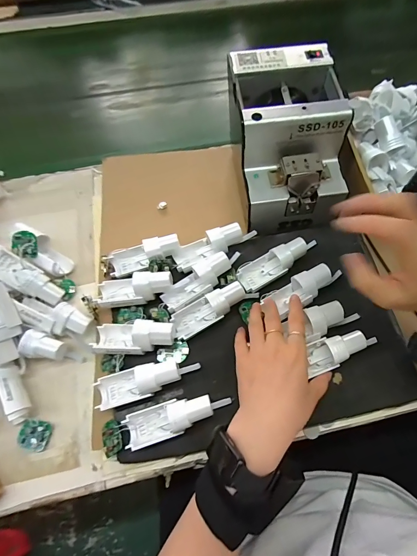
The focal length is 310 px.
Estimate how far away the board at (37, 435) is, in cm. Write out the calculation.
Opposite edges: (17, 435), (52, 435)
True span ≈ 3.8 cm
Span in the image = 52 - 17 = 35 px
Depth = focal length · true span / span in the image = 310 · 3.8 / 35 = 33.7 cm
